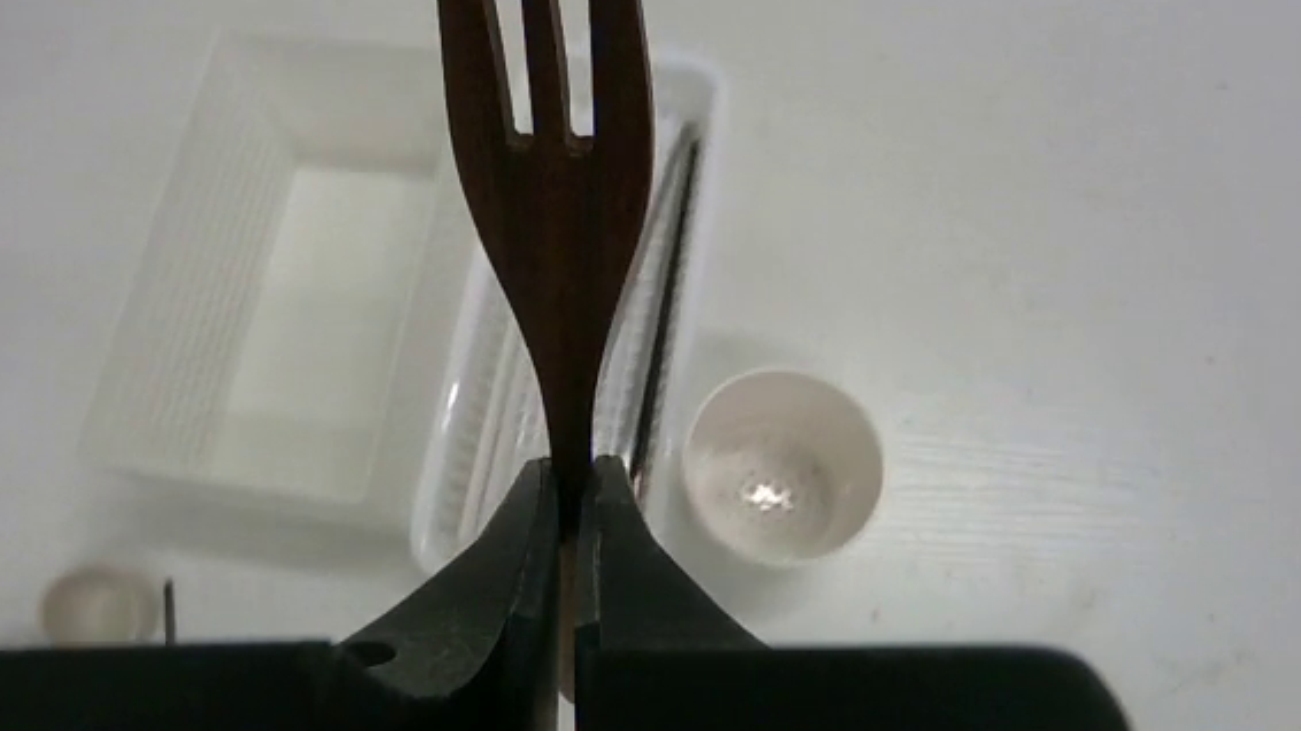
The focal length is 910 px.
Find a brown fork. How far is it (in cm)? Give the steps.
Location: (557, 201)
Endpoints: (463, 186), (651, 168)
Size in the image = √((651 - 463)² + (186 - 168)²) = 189 px
Physical size ≈ 2.3 cm
Distance from the camera = focal length · physical size / size in the image = 910 · 2.3 / 189 = 11.1 cm
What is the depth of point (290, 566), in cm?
42.1
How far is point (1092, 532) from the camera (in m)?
0.402
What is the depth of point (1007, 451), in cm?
41.6
